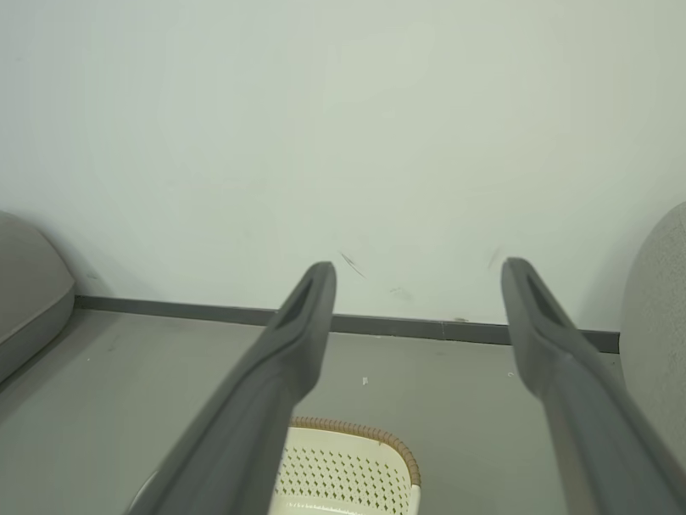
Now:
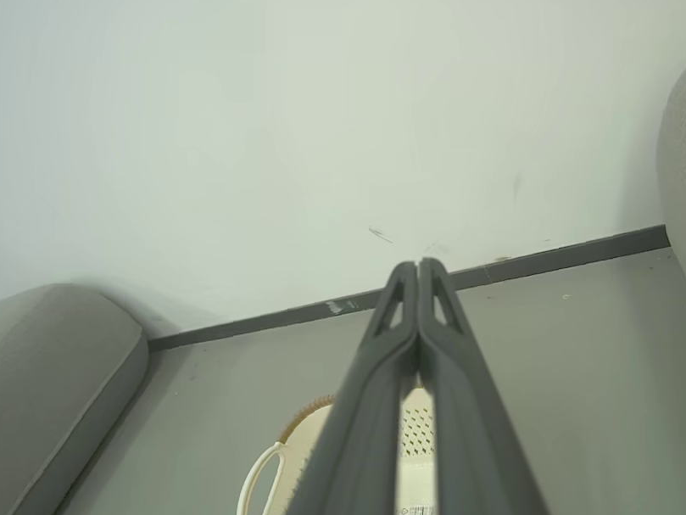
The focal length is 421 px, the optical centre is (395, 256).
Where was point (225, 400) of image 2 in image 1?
[141, 382]
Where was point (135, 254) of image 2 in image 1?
[93, 205]
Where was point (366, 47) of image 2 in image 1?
[395, 89]
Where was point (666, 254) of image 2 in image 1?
[612, 360]
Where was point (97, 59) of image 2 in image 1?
[123, 8]
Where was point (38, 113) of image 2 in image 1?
[41, 37]
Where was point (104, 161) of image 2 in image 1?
[94, 106]
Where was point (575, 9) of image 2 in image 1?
[594, 121]
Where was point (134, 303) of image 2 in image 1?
[74, 253]
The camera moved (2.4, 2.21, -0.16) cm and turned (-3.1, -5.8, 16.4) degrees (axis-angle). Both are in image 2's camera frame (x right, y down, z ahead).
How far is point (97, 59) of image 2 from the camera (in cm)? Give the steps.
In image 1: (123, 8)
Lens distortion: too large to triangulate
Estimated depth ≈ 61.0 cm
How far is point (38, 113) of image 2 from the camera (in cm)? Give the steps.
In image 1: (41, 37)
Lens distortion: too large to triangulate
Estimated depth ≈ 70.1 cm
